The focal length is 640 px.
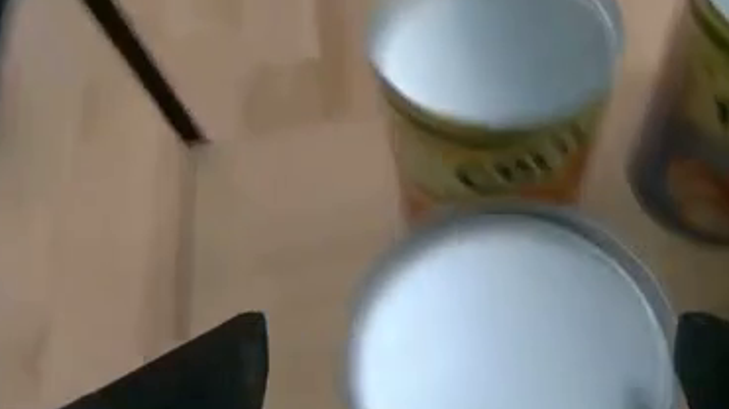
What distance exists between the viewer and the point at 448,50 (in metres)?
0.169

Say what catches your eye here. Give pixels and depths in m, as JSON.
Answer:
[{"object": "shelf", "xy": [270, 240], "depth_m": 0.259}, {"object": "silver-lidded can", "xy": [507, 370], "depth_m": 0.127}]

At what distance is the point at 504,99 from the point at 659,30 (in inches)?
9.03

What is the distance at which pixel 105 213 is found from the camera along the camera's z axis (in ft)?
1.099

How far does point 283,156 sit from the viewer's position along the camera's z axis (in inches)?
11.01

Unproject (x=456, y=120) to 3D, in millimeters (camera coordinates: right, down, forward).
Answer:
(23, -20, 155)

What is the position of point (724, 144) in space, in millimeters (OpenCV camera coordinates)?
(109, -18, 185)

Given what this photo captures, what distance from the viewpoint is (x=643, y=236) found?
0.766ft

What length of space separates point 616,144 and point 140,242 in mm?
227

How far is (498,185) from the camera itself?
0.176 metres

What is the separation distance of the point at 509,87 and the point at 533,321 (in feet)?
0.203

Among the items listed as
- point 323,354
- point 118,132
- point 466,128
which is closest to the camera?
point 466,128

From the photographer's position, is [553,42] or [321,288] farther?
[321,288]

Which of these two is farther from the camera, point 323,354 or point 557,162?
point 323,354

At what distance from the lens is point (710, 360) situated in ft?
0.299

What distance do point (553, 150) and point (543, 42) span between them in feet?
0.095

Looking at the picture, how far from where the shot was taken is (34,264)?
0.327 meters

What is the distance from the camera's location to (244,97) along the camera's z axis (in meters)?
0.359
